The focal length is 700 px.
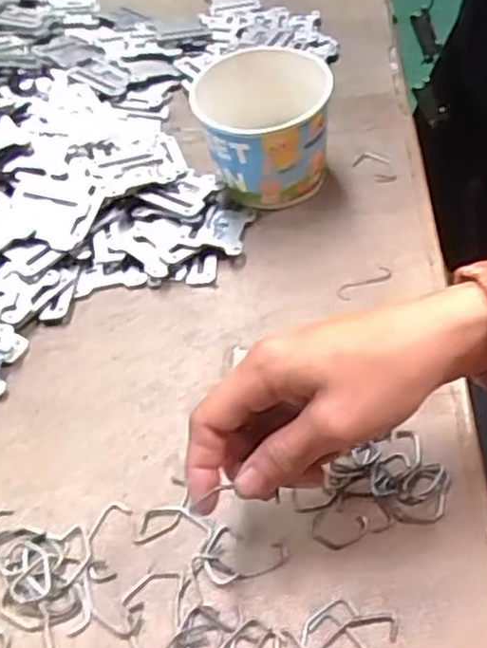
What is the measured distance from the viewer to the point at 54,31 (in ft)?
2.095

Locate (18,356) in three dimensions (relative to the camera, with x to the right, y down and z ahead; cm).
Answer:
(-13.5, 1.9, 43.8)

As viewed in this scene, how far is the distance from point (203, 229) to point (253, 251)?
0.122 feet

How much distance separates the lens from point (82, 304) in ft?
1.498

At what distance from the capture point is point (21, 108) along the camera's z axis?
0.509 metres

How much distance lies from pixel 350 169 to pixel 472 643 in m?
0.326

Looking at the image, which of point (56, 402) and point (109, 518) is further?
point (56, 402)

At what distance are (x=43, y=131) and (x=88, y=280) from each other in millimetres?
121

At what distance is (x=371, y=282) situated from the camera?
1.442ft

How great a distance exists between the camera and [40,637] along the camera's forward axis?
0.335m

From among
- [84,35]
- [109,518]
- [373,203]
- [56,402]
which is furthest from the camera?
[84,35]

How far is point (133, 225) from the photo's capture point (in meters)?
0.478

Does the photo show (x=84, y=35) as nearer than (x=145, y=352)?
No

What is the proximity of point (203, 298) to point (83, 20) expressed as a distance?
1.172 ft

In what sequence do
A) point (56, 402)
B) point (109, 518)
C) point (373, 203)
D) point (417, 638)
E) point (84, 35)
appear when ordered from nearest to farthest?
point (417, 638) < point (109, 518) < point (56, 402) < point (373, 203) < point (84, 35)

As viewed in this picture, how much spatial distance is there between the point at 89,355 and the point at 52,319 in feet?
0.125

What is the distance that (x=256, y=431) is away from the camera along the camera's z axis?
0.314 metres

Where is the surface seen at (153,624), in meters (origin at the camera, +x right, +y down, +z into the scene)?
(-0.041, 0.138, 0.331)

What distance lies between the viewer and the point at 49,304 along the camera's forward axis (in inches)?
17.78

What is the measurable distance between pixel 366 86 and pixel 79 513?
398 millimetres

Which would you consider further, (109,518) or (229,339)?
(229,339)

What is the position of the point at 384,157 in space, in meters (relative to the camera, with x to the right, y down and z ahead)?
(0.105, -0.124, 0.508)

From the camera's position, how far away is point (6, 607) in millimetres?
345
